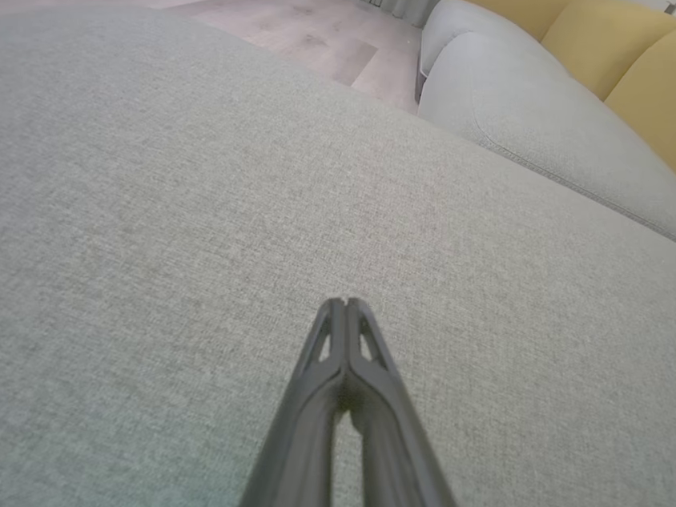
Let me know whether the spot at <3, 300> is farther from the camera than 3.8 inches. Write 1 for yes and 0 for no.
1
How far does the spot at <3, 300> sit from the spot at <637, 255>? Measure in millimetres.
396 millimetres
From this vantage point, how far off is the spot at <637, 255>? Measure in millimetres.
308 millimetres
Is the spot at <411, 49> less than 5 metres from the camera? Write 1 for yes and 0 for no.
1
